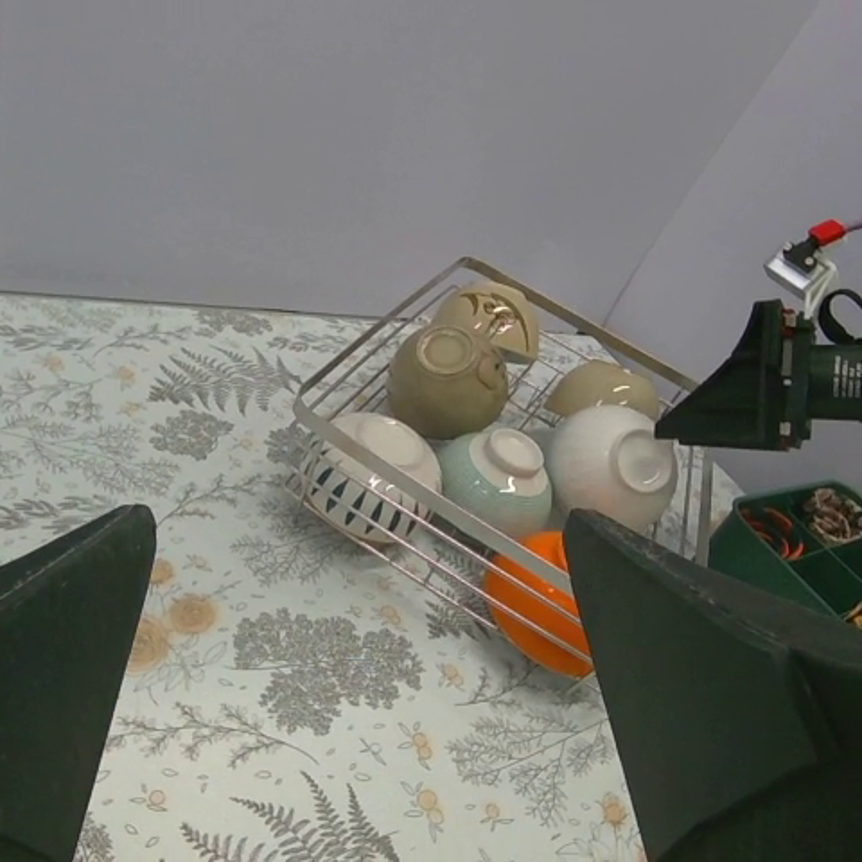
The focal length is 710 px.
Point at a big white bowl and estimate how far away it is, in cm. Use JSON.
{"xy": [607, 466], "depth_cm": 57.0}
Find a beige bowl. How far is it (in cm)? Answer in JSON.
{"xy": [448, 376], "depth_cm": 59.3}
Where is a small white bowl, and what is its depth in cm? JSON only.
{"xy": [345, 489], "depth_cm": 50.5}
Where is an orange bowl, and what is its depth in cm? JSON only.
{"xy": [505, 588], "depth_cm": 50.2}
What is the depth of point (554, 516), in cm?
60.6
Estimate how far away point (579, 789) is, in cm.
45.6
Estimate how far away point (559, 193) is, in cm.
84.9
